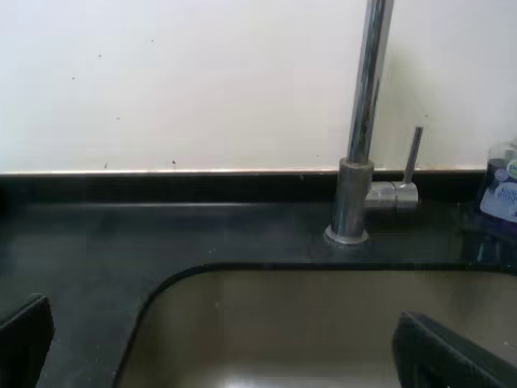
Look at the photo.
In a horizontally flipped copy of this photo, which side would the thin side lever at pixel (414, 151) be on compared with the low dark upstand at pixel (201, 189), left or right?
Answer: left
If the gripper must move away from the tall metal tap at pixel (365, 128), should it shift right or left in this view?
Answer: left
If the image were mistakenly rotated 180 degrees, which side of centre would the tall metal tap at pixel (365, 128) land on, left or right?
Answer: left
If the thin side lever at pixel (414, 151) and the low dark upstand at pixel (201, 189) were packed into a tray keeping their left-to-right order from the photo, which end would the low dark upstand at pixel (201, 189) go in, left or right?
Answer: left
